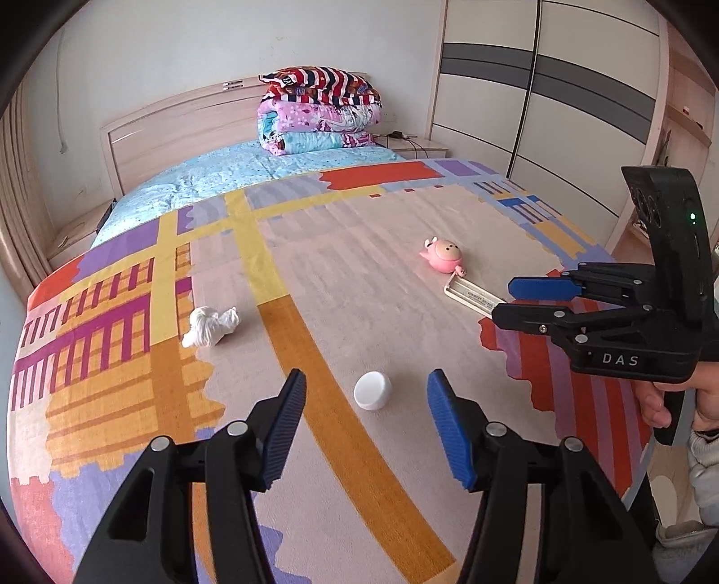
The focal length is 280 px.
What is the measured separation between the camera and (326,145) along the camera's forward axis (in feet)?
4.234

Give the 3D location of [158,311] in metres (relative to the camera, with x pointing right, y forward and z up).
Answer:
(-0.163, 0.171, -0.003)

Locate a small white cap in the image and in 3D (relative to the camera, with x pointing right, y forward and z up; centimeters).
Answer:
(372, 390), at (0.3, 13.9, -4.3)

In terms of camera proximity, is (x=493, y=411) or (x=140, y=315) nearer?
(x=493, y=411)

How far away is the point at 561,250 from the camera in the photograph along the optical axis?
276 mm

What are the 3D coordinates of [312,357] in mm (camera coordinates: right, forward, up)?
(-33, 161, -30)

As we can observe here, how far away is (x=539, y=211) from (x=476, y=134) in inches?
70.97

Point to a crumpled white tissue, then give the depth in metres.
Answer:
(210, 326), 0.146 metres

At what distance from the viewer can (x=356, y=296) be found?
0.646 ft

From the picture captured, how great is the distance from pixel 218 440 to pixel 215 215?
10.75 inches

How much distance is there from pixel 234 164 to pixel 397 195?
125.6 cm

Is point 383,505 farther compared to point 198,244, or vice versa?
point 198,244

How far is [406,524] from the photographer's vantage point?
101mm

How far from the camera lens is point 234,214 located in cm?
26.3

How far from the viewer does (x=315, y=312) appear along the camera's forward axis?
0.185m

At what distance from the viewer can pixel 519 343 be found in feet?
0.588

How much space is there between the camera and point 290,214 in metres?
0.266

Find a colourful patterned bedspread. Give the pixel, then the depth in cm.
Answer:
[360,252], 23.2 cm

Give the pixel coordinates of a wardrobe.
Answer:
(539, 90)

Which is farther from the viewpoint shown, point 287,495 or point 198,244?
point 198,244

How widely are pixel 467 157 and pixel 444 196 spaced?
1918 mm
